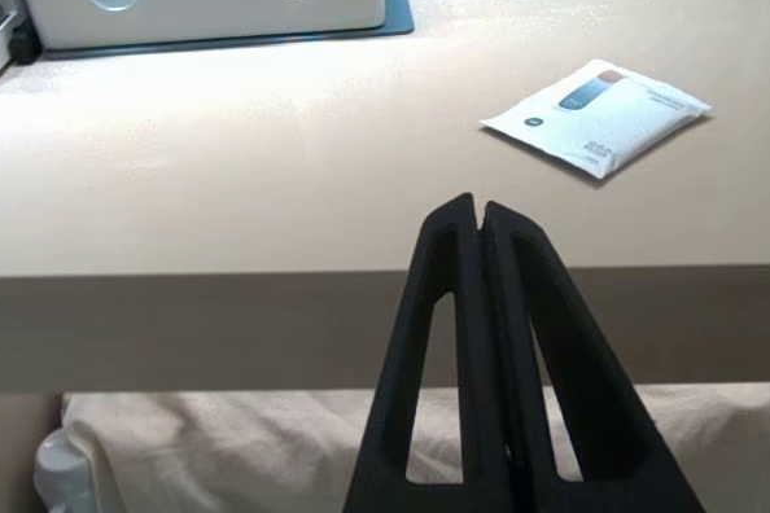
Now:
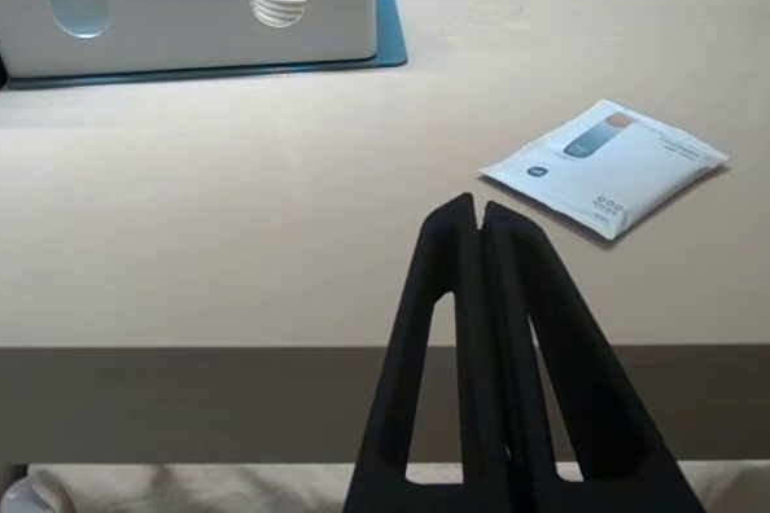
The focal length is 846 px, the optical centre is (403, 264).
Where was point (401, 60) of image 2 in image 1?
[408, 28]
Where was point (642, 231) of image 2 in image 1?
[630, 171]
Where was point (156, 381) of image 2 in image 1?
[189, 307]
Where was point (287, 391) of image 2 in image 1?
[307, 315]
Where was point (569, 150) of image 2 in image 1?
[564, 104]
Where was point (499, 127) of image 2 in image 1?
[499, 85]
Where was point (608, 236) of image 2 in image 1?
[598, 175]
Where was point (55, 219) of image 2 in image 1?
[93, 170]
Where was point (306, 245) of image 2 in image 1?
[322, 188]
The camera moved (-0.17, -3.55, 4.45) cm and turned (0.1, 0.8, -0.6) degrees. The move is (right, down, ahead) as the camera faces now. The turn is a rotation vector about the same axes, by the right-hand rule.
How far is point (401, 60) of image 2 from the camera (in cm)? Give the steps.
In image 1: (408, 28)
Lens distortion: small
Without the rotation = (408, 28) rotated by (-0.1, -0.8, 0.6) degrees = (399, 30)
Parallax in y = 30 − 60 = -30 px
Pixels from centre = 30 − 264 = -234 px
Depth = (focal length × move down − pixels from centre × move ahead) / parallax = (846 × (-3.55) − (-234) × 4.45) / (-30) = (-3003.3 − (-1041.3)) / (-30) = -1962 / (-30) = 65.4 cm
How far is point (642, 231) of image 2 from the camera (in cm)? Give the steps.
In image 1: (630, 171)
Lens distortion: small
Without the rotation = (630, 171) rotated by (-0.1, -0.8, 0.6) degrees = (618, 175)
Parallax in y = 175 − 231 = -56 px
Pixels from centre = 175 − 264 = -89 px
Depth = (focal length × move down − pixels from centre × move ahead) / parallax = (846 × (-3.55) − (-89) × 4.45) / (-56) = (-3003.3 − (-396.05)) / (-56) = -2607.25 / (-56) = 46.6 cm
